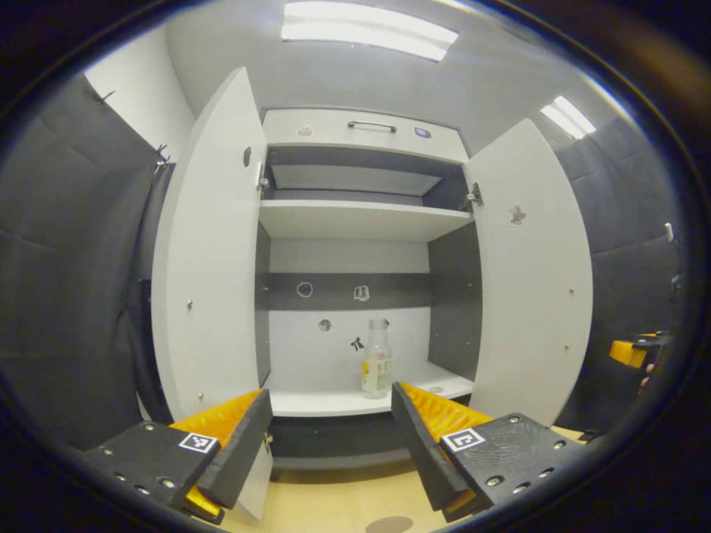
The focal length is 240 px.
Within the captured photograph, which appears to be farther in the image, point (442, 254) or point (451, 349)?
point (442, 254)

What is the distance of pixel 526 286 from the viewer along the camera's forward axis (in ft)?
1.176

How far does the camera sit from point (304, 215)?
50.2 cm

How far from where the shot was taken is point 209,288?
0.680 feet

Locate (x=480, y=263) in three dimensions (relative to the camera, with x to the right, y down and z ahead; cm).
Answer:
(29.8, -1.0, 50.8)

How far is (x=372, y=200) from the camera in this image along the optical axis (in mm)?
765

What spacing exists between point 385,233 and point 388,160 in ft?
0.767

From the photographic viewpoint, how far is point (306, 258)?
68.4 cm

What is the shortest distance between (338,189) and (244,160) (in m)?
0.465

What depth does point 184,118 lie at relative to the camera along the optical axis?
4.113ft

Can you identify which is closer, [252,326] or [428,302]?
[252,326]

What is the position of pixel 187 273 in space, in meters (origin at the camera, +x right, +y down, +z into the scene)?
(-0.140, 0.006, 0.162)

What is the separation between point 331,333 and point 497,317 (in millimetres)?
455

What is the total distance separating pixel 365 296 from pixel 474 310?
323mm

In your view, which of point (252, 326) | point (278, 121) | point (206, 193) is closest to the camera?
point (206, 193)

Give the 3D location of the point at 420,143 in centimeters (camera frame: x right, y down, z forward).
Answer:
(17.1, -34.5, 50.4)

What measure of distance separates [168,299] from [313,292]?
0.547 m

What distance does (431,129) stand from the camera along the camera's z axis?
52.4 cm

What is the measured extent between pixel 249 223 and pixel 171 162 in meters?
1.127

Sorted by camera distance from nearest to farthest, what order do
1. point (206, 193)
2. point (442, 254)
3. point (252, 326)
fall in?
1. point (206, 193)
2. point (252, 326)
3. point (442, 254)

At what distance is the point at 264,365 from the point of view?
0.518 metres

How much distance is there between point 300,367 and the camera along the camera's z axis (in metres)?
0.631

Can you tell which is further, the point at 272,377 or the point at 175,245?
the point at 272,377
